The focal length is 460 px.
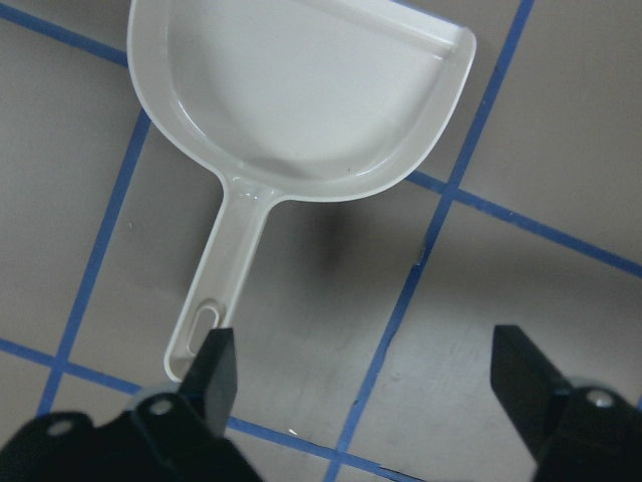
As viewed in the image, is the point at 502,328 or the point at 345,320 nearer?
the point at 502,328

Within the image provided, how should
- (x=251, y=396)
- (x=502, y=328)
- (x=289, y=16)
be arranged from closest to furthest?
(x=502, y=328)
(x=289, y=16)
(x=251, y=396)

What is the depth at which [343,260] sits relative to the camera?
0.376m

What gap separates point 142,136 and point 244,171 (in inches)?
3.50

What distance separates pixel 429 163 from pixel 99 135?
26.2 cm

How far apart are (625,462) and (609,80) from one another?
0.390m

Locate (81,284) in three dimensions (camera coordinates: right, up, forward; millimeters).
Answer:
(-191, -35, 363)

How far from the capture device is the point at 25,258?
14.17 inches

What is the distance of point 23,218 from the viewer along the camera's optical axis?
35.9cm

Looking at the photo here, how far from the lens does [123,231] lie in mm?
364

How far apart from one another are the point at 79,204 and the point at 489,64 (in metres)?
0.346

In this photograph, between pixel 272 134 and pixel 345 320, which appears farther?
pixel 345 320

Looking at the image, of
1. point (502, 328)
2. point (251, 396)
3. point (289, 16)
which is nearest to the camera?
point (502, 328)

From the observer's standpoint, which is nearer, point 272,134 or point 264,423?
point 272,134

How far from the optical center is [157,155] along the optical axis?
1.192ft

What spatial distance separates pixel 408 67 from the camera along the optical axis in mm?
351

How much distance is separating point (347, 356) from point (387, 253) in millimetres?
91

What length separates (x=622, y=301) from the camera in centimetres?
39.5

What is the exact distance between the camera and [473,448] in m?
0.389

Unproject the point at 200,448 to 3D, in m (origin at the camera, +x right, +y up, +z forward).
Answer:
(-0.025, -0.041, 0.092)

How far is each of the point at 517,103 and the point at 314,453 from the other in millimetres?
332

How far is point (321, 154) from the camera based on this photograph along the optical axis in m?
0.354

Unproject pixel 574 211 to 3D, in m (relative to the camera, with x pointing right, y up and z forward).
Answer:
(0.209, 0.024, 0.389)
